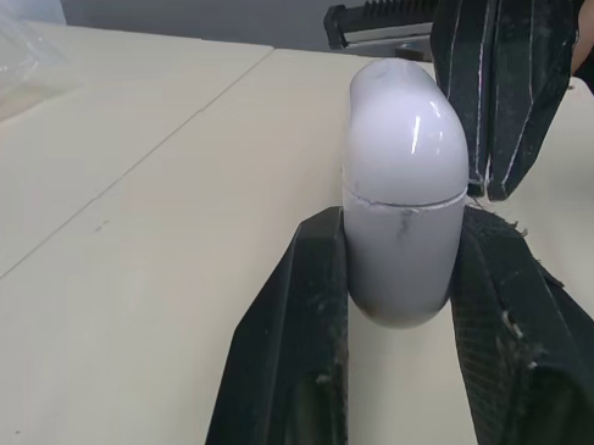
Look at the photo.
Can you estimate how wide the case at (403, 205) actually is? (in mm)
20 mm.
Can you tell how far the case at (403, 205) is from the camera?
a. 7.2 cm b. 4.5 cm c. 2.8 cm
a. 7.2 cm
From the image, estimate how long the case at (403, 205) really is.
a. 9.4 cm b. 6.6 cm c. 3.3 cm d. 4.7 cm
d. 4.7 cm
